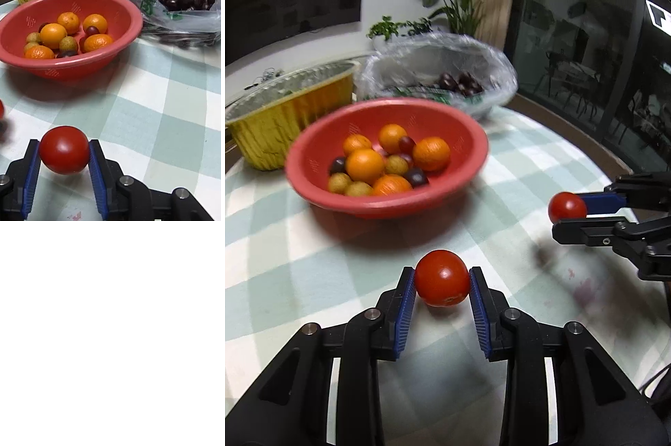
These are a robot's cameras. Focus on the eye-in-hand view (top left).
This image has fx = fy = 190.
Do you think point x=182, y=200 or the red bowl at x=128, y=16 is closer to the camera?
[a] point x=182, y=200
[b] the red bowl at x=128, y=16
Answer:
a
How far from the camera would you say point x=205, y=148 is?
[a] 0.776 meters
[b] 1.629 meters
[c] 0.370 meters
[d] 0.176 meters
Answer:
d
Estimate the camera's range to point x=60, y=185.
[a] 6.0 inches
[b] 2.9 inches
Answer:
a
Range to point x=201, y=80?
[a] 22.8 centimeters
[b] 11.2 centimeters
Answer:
a
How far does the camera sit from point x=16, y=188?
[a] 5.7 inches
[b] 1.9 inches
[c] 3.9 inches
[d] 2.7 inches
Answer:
d
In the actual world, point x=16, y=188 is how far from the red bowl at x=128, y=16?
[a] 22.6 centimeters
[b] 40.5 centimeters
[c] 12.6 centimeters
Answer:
a
